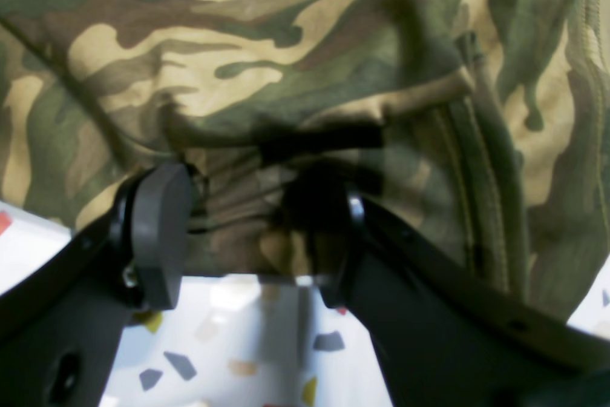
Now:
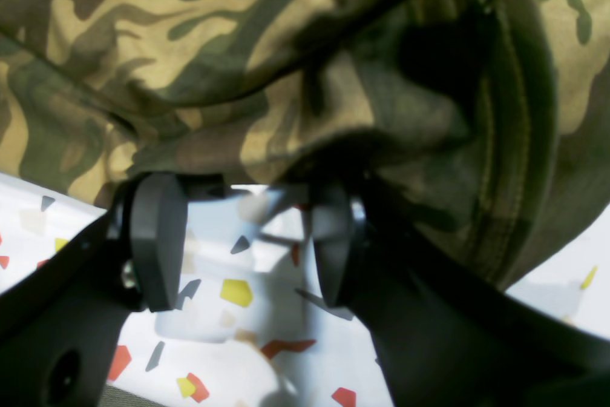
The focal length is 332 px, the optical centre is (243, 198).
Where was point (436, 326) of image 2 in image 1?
on the gripper
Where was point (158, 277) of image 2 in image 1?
on the gripper
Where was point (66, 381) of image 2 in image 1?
on the gripper
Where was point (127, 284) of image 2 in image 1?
on the gripper
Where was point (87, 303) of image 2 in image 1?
on the gripper
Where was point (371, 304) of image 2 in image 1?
on the gripper
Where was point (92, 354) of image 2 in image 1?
on the gripper
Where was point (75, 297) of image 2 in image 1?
on the gripper
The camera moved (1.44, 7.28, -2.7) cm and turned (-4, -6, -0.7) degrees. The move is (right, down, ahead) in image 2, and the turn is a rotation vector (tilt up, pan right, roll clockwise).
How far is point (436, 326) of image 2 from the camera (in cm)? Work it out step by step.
In image 1: it moves with the camera, so can't triangulate
Estimated depth ≈ 6.1 cm
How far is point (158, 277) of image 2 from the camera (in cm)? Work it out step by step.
In image 1: it moves with the camera, so can't triangulate
Estimated depth ≈ 8.4 cm
